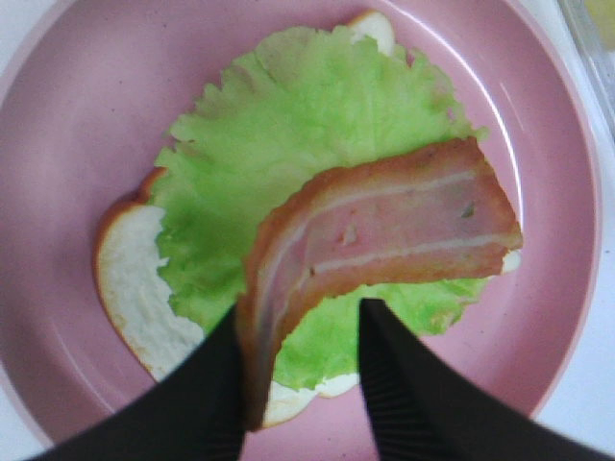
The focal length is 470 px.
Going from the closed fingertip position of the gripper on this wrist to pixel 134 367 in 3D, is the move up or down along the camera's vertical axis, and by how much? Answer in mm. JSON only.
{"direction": "down", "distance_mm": 24}

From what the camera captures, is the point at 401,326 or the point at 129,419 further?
the point at 401,326

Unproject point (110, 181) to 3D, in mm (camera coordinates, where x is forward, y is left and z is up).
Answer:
(163, 66, 10)

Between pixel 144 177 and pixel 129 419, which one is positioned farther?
pixel 144 177

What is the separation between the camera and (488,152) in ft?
0.606

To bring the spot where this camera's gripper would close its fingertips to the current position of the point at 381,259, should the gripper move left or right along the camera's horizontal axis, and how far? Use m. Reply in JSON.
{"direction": "right", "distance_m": 0.021}

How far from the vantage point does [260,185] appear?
0.149 meters

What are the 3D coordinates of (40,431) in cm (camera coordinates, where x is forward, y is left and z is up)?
(14.7, 8.1, -6.8)

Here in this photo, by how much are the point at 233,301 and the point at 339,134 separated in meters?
0.063

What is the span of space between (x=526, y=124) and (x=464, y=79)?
29mm

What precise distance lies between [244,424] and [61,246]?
0.099 m

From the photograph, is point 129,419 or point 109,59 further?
point 109,59

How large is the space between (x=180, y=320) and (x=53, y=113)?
77 mm

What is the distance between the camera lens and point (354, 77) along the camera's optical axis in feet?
0.516

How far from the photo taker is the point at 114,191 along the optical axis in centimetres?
16.3

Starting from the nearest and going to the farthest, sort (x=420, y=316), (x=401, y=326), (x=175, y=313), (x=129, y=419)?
(x=129, y=419), (x=401, y=326), (x=175, y=313), (x=420, y=316)

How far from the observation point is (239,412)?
9.6cm

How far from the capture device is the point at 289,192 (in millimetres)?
151

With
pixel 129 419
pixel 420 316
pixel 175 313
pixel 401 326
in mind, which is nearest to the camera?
pixel 129 419

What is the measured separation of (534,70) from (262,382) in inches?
5.52

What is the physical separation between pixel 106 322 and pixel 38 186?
51mm

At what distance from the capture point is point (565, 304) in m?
0.185

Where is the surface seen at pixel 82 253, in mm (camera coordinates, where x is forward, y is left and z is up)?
(163, 76, -15)

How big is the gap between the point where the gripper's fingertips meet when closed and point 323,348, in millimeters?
43

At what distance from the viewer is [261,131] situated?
150mm

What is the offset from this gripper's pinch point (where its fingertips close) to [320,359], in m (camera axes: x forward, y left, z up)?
(0.040, -0.005, -0.019)

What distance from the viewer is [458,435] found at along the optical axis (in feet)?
0.210
